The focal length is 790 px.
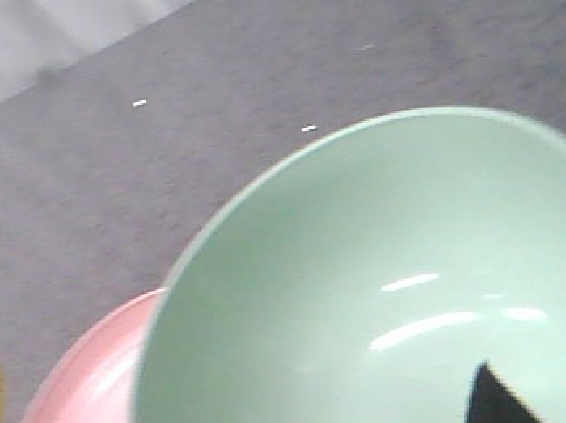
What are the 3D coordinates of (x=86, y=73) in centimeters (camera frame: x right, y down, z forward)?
(-21.5, -15.2, 86.2)

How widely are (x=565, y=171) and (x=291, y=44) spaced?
1.266 ft

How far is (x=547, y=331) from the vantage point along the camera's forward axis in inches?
12.71

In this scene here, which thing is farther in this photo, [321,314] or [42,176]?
[42,176]

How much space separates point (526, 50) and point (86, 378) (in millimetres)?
321

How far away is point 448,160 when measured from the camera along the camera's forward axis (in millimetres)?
326

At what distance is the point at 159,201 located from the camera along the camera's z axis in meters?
0.599

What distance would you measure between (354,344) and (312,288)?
0.105ft

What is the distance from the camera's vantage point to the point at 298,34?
63.4 centimetres

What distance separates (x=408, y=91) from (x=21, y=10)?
0.514 meters

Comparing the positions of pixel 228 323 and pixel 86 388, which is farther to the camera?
pixel 86 388

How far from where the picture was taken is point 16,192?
0.773 meters

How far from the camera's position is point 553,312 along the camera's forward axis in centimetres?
32.0

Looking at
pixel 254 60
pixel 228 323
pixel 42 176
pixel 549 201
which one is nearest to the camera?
pixel 549 201

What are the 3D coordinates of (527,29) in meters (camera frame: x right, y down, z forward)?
(0.137, -0.102, 0.476)

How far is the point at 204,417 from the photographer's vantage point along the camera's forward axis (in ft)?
1.086

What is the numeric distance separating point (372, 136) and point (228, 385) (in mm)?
123

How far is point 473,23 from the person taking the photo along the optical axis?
0.510 metres

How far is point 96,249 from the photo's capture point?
61.1 cm

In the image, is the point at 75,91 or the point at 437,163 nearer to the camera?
the point at 437,163

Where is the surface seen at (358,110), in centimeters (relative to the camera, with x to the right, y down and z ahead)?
(4.7, -6.4, 52.3)

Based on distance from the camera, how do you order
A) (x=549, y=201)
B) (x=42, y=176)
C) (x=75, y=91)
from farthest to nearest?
(x=75, y=91), (x=42, y=176), (x=549, y=201)

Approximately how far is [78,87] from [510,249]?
24.35 inches
